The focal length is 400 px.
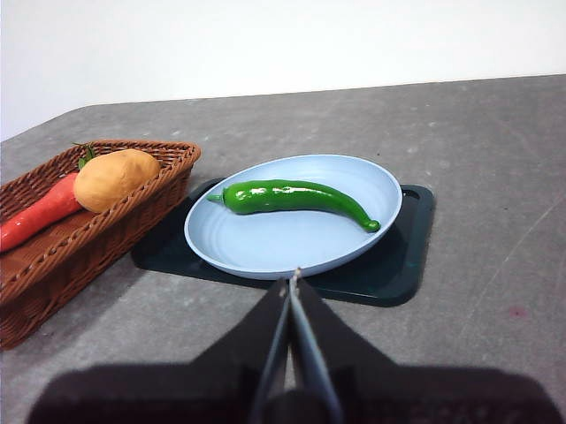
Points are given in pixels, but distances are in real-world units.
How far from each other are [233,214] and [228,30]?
0.49 meters

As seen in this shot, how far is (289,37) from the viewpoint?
719 mm

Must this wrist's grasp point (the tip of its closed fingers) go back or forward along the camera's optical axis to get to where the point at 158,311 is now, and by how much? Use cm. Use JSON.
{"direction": "forward", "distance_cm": 19.4}

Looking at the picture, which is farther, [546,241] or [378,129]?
[378,129]

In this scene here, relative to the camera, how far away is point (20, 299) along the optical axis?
285 mm

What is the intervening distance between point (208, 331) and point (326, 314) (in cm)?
21.1

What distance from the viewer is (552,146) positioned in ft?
1.43

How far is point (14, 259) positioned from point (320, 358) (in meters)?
0.41

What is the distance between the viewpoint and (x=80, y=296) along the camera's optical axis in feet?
1.14

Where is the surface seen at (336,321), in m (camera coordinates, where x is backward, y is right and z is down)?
(-0.097, 0.011, 0.027)

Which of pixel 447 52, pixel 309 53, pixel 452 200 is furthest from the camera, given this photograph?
pixel 309 53

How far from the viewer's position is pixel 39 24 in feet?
2.78

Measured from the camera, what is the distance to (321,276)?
1.027 feet

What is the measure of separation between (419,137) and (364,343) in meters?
0.47

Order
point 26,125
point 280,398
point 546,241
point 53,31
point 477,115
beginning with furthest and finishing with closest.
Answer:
point 26,125 > point 53,31 > point 477,115 > point 546,241 > point 280,398

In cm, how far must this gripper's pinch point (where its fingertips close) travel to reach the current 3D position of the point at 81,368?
22.9

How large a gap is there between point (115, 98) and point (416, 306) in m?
0.86

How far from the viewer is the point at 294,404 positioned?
11.4 centimetres

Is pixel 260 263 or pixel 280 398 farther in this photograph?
pixel 260 263

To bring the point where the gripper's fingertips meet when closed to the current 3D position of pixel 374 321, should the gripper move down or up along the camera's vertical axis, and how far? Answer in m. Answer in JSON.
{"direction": "down", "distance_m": 0.047}

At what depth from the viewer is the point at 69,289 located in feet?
1.10

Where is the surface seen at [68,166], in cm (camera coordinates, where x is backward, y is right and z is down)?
(-47.7, -26.4, -5.3)

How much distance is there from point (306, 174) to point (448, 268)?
0.18 metres

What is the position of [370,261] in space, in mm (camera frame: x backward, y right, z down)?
(-320, 65, 41)

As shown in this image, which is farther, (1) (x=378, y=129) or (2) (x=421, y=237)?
(1) (x=378, y=129)

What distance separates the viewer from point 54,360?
0.29m

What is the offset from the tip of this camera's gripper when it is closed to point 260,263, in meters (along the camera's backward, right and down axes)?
(-0.216, -0.026, 0.016)
